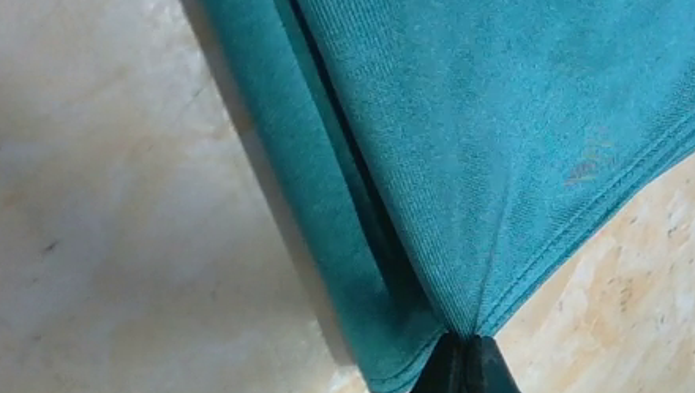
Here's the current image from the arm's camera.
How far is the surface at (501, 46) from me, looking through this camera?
13.9 cm.
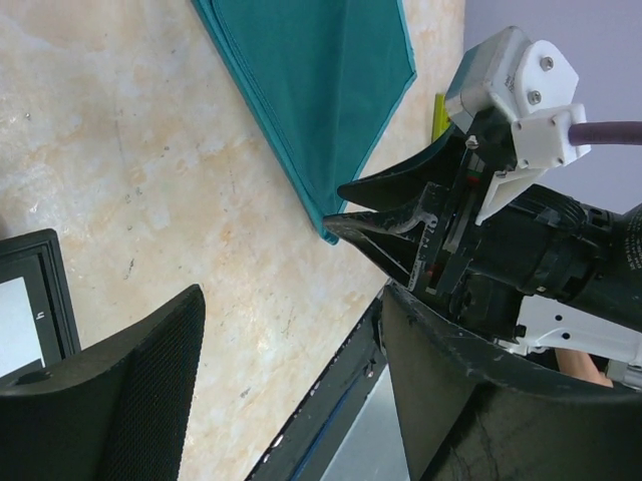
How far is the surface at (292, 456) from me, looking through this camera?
41.3 cm.
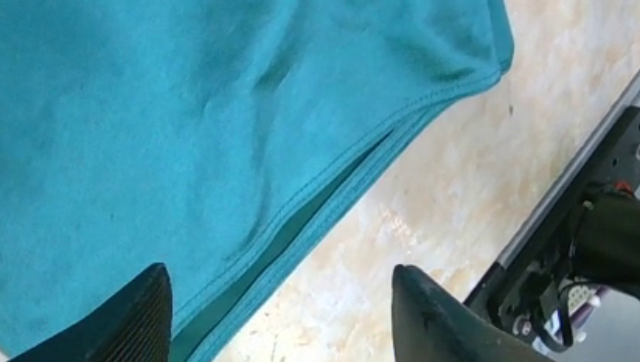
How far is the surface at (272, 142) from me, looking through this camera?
25.3 cm.
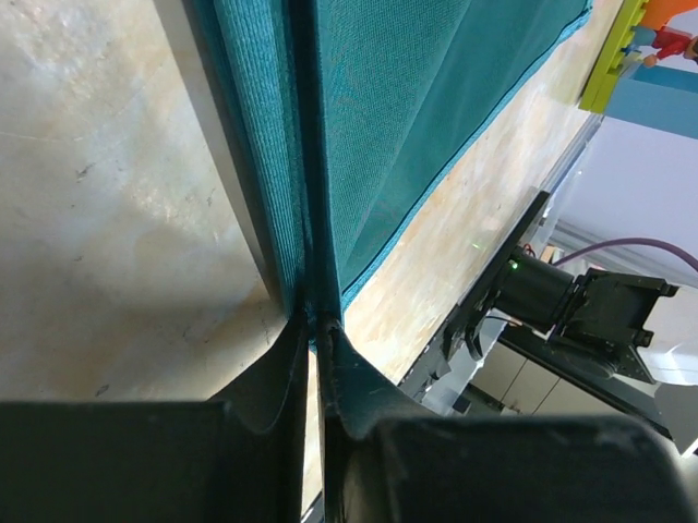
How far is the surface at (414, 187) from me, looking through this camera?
18.0 cm.
